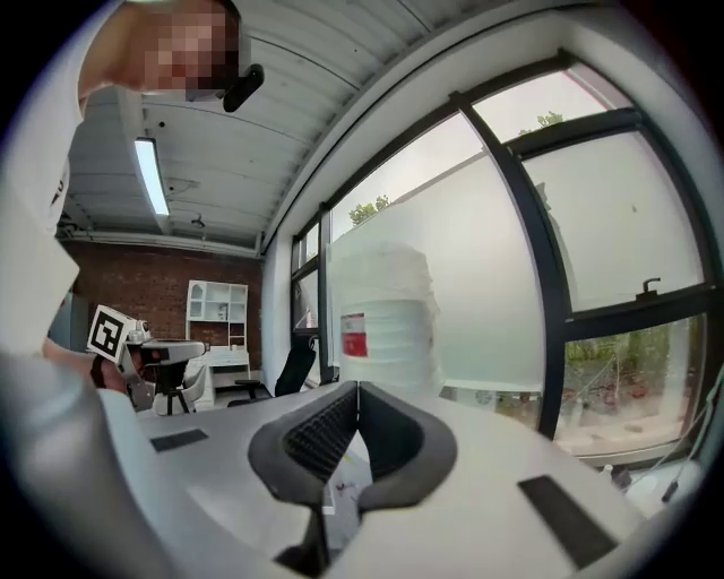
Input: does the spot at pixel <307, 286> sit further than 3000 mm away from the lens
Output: No
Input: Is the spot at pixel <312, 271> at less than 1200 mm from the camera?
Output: No
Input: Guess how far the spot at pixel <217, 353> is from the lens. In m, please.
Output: 2.130 m
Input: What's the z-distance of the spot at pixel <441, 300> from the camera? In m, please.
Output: 0.881 m
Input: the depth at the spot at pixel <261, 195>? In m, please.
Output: 1.927 m
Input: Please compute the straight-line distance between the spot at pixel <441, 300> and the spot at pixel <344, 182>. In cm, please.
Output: 154.6 cm
